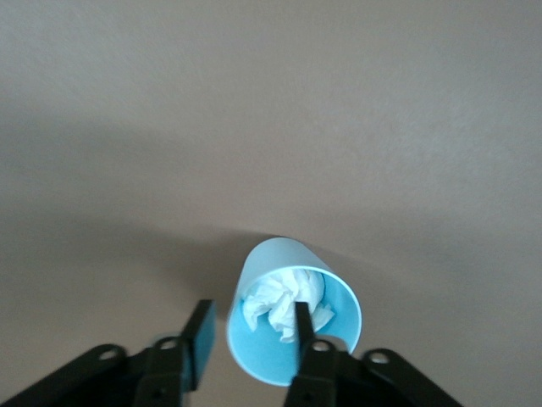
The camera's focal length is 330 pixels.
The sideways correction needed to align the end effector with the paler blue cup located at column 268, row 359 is 7 mm to the right.
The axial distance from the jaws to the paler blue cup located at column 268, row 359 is 23 mm.
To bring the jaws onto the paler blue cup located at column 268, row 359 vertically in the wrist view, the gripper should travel 29 mm down.
